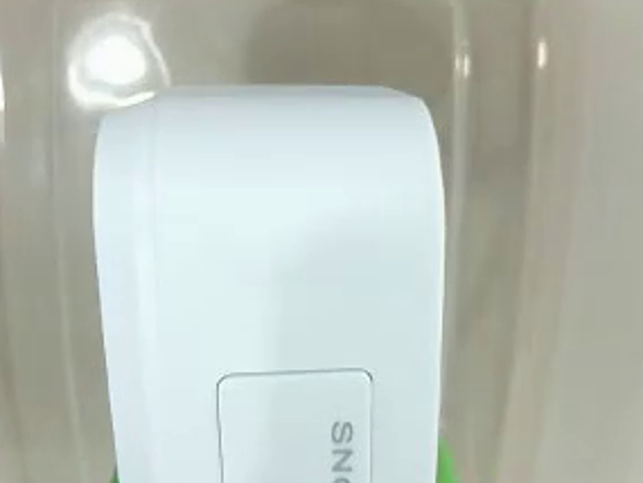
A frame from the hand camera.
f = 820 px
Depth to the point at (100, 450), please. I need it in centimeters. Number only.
27.0
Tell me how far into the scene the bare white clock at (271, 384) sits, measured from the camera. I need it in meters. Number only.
0.104
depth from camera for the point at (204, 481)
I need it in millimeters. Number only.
106
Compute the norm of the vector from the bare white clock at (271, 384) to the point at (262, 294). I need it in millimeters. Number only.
12
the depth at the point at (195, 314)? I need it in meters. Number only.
0.101
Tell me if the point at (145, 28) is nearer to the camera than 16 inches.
Yes
